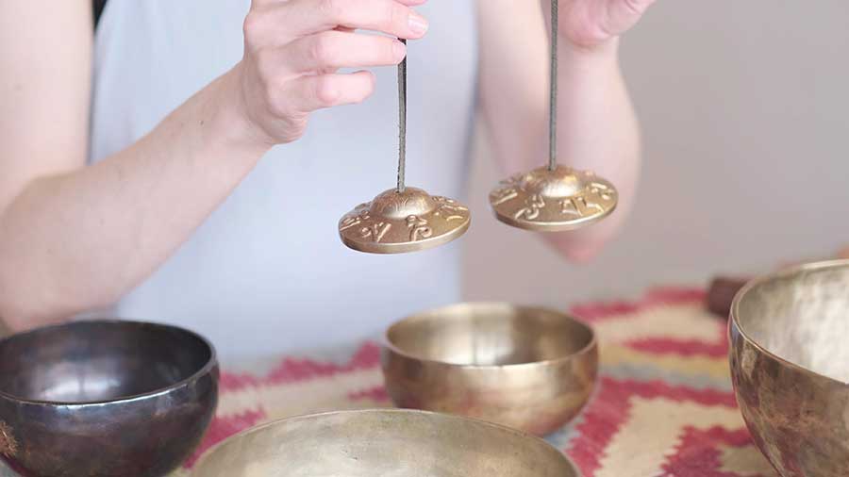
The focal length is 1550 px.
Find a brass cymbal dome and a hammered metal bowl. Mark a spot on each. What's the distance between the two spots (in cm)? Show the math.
Brass cymbal dome: at (404, 222), depth ≈ 75.7 cm
Hammered metal bowl: at (492, 365), depth ≈ 87.7 cm
Gap in the image plane ≈ 9.3 cm
Depth gap = 87.7 - 75.7 = 12.0 cm
Distance = √(gap in the image plane² + depth gap²) = √(9.3² + 12.0²) = 15.2 cm
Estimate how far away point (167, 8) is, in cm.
112.6
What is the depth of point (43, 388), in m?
0.884
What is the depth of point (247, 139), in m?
0.890
